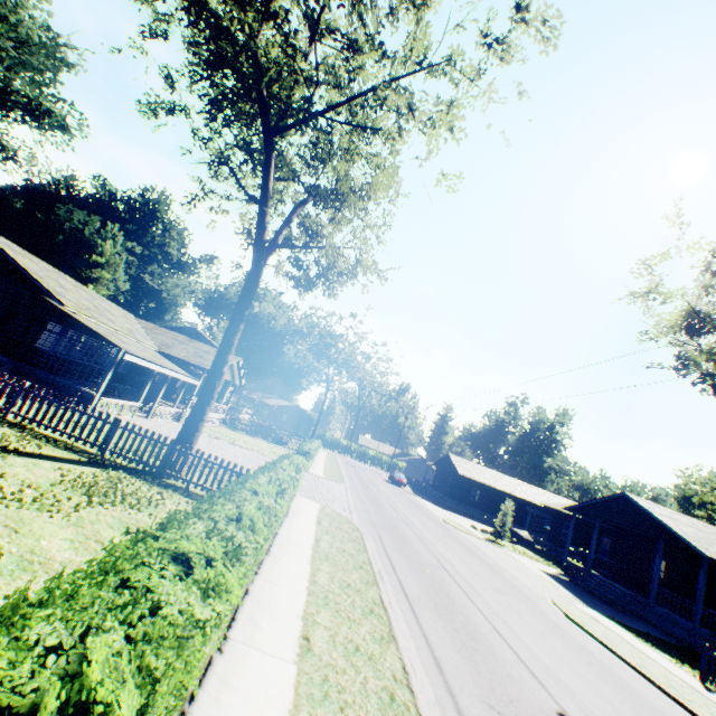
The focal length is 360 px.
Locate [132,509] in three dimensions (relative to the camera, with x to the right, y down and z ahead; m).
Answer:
(-5.46, 3.67, 8.67)

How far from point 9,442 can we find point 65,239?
4916cm

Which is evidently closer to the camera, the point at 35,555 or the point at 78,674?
the point at 78,674

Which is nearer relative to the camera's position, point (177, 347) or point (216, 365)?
point (216, 365)

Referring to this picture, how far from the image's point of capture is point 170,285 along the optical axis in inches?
2215

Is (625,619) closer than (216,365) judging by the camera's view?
No

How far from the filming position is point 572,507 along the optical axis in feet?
90.9

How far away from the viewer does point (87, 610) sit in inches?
101

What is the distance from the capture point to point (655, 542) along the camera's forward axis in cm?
2581

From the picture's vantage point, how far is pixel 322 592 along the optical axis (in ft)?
26.1

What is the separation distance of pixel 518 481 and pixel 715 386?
38.7 metres

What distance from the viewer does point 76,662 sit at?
215 centimetres

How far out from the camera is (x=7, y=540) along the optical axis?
571 centimetres

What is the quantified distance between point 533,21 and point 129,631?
16180mm

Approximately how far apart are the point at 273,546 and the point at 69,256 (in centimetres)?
5709

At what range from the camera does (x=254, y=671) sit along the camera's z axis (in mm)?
4832

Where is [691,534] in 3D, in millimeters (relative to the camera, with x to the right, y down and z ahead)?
(18758, 9898, 20109)

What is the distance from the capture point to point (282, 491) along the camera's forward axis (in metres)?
8.31

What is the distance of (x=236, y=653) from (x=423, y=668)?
3775 millimetres

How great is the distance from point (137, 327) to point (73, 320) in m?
11.7

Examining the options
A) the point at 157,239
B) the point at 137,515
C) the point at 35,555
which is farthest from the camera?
the point at 157,239

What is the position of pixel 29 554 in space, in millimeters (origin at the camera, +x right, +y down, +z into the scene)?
(-5131, 3068, 5594)

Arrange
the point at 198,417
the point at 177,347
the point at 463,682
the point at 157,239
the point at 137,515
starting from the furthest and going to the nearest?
1. the point at 157,239
2. the point at 177,347
3. the point at 198,417
4. the point at 137,515
5. the point at 463,682
